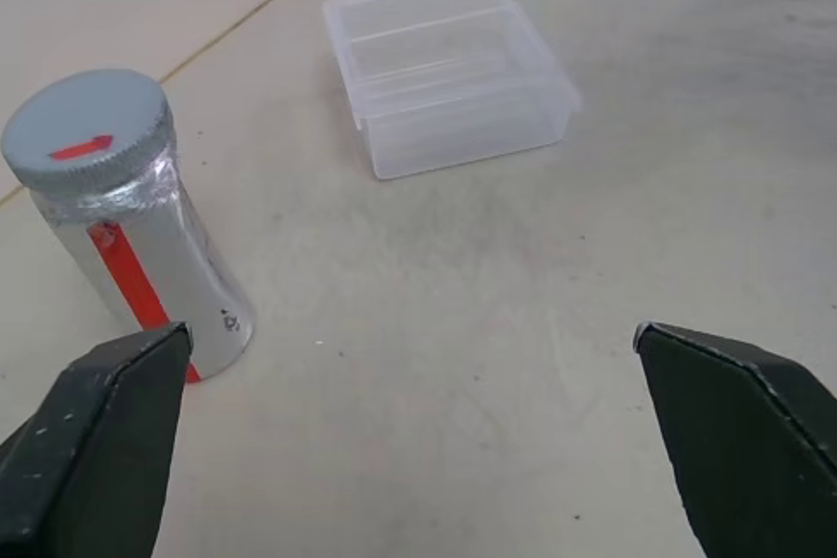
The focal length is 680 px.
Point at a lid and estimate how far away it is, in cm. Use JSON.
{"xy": [90, 131], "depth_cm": 19.0}
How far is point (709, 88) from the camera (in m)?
0.321
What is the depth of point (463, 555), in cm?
20.4
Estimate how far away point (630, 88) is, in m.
0.329
